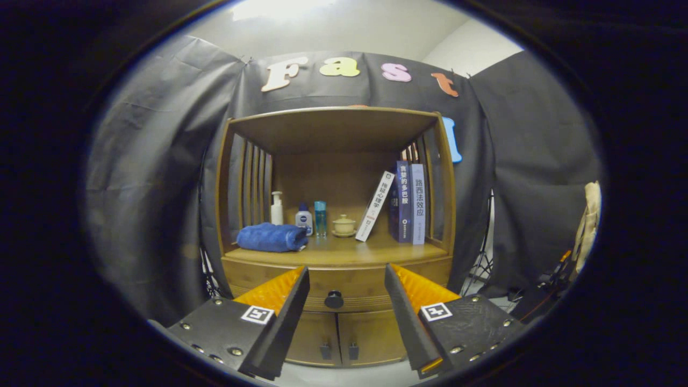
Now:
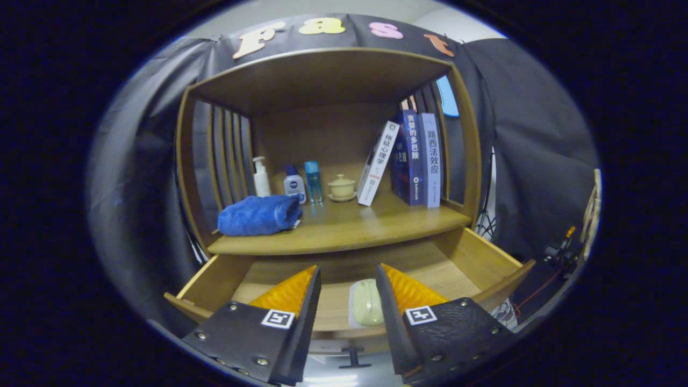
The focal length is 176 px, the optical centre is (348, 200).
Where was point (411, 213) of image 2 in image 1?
[399, 247]
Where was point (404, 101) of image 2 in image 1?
[404, 150]
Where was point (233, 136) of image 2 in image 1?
[258, 169]
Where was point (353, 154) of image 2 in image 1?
[357, 197]
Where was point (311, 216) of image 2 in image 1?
[315, 245]
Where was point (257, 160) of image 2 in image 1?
[275, 194]
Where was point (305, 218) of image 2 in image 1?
[310, 246]
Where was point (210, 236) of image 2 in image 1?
[229, 246]
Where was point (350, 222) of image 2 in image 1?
[346, 250]
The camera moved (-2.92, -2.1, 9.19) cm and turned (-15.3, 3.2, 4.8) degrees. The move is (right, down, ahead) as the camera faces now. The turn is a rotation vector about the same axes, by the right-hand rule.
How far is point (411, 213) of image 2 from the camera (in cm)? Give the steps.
In image 1: (399, 247)
Lens distortion: too large to triangulate
Depth ≈ 36.5 cm
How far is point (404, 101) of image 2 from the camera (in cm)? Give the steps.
In image 1: (404, 150)
Lens distortion: too large to triangulate
Depth ≈ 49.6 cm
